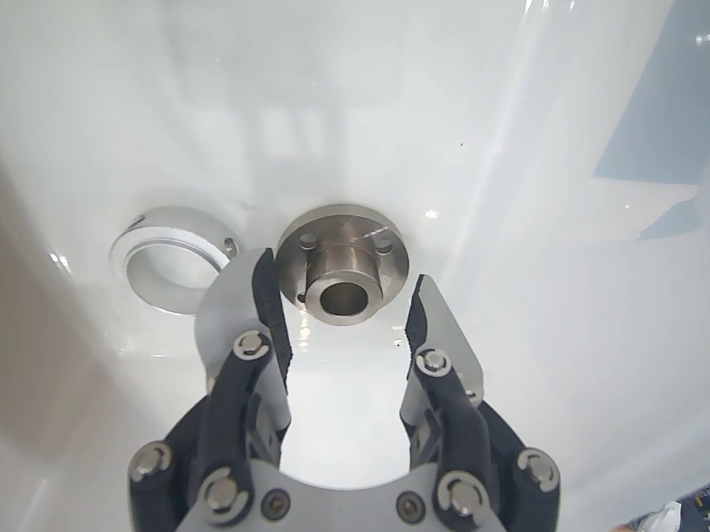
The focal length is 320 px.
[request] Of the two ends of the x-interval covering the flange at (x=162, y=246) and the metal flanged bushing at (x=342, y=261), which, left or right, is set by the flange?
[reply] left
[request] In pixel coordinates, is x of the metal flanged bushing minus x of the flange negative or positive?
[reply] positive
